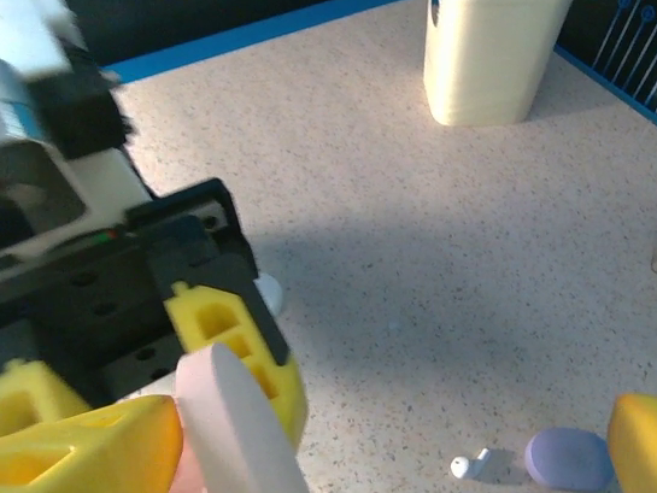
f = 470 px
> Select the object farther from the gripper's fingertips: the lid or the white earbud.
The white earbud
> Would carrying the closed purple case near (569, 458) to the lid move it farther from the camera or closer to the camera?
Closer
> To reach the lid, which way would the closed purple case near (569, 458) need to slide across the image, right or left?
Left
